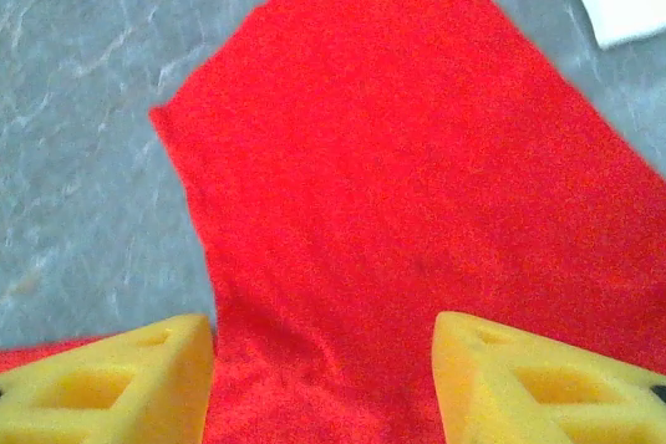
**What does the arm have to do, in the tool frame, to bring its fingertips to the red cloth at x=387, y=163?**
right: 2.9 centimeters, down: 2.3 centimeters, forward: 11.7 centimeters

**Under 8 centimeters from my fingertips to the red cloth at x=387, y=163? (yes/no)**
no

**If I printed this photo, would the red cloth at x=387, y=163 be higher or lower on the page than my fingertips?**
higher

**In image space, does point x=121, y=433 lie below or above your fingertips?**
below

